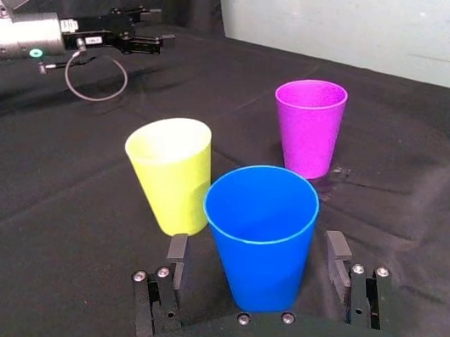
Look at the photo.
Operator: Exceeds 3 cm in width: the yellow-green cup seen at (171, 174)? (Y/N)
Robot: Y
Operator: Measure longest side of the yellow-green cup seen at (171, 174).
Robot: 9.5 cm.
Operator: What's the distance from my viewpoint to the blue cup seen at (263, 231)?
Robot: I'd estimate 22.8 cm.
